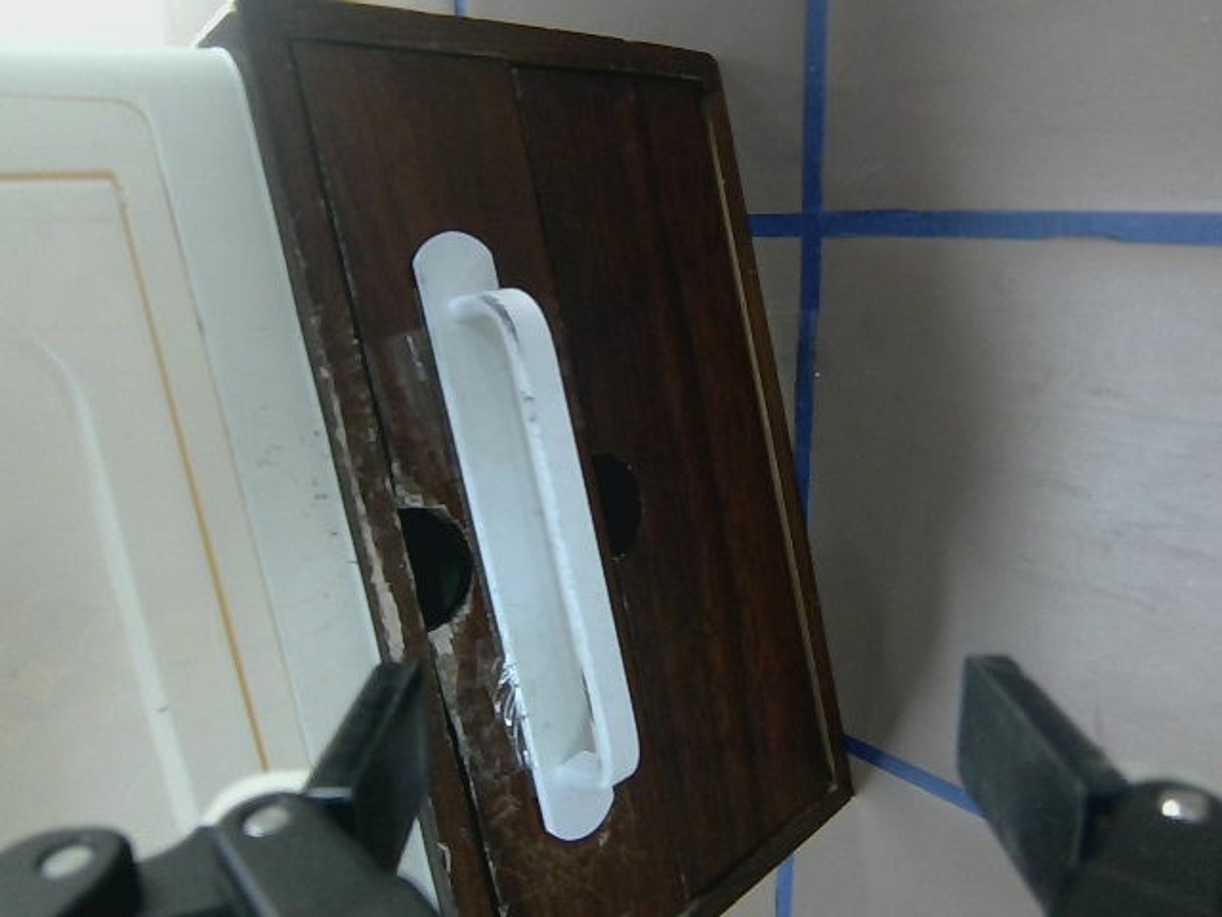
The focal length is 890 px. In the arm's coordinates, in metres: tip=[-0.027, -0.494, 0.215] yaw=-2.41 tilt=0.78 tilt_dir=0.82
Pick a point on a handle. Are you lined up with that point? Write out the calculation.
Handle: at (526, 574)
Going straight down, the gripper lands at: (1113, 442)
Gap right in the image ≈ -0.118 m
Gap up in the image ≈ -0.033 m
Image right, in the arm's axes = (cos(yaw), sin(yaw)) = (cos(-2.41), sin(-2.41)) = (-0.744, -0.668)
Image up, in the arm's axes = (-sin(yaw), cos(yaw)) = (0.668, -0.744)
Move = gap right · image right + gap up · image up = -0.118 · (-0.744, -0.668) + (-0.033) · (0.668, -0.744) = (0.066, 0.103) m
New position = tip + move = (-0.027, -0.494) + (0.066, 0.103) = (0.039, -0.391) m
Distance to move = √(0.066² + 0.103²) = 0.122 m
Lined up (within 0.02 m)? 0.122 ≥ 0.02, so no
